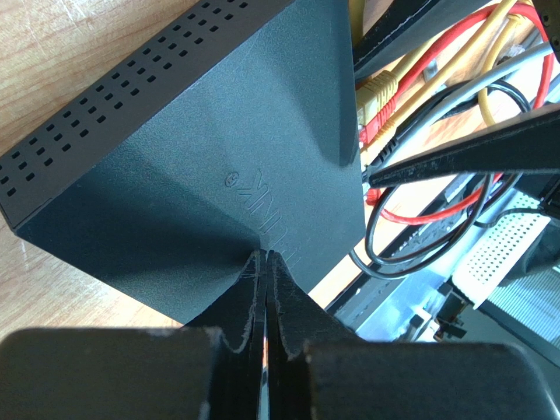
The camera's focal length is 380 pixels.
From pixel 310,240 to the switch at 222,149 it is 83 mm.
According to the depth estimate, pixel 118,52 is 95 mm from the camera.
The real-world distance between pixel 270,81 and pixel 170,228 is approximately 50 mm.
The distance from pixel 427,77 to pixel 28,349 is 237 mm.
